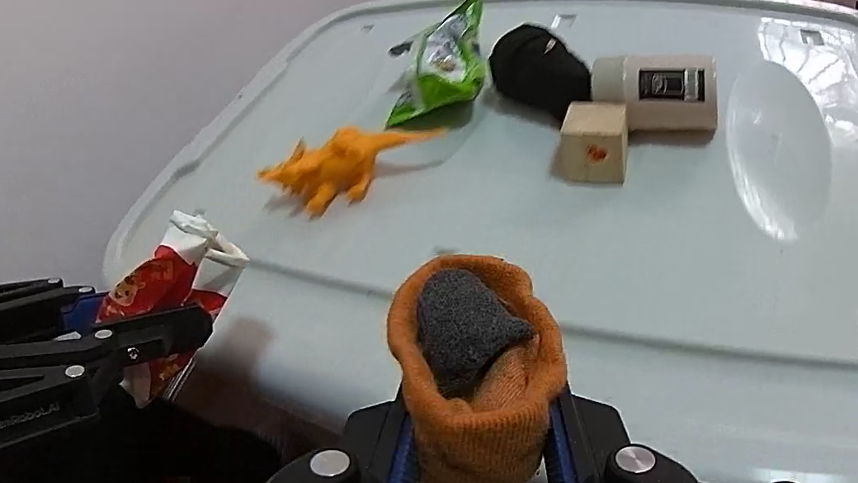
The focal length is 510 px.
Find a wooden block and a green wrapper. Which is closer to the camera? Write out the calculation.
Wooden block: pixel (592, 149), depth ≈ 26.8 cm
Green wrapper: pixel (445, 59), depth ≈ 34.8 cm
Compare the depths: 26.8 < 34.8
Answer: wooden block
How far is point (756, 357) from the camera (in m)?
0.188
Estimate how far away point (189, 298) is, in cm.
17.4
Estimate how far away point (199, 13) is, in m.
0.641
